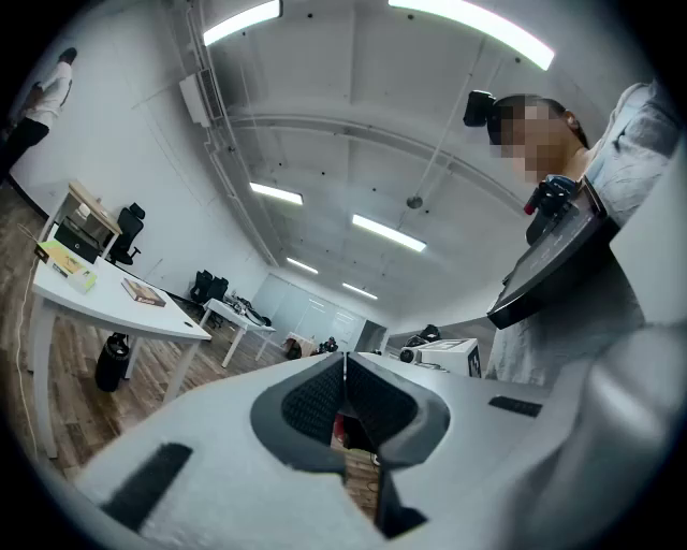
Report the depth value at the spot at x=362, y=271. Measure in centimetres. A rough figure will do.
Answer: Approximately 558 cm
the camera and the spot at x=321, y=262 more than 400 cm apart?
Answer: Yes
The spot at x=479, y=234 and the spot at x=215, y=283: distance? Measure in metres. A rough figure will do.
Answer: Approximately 5.87 m
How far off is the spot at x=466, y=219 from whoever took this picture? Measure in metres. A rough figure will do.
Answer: Approximately 2.33 m
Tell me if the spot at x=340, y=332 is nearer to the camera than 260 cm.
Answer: No
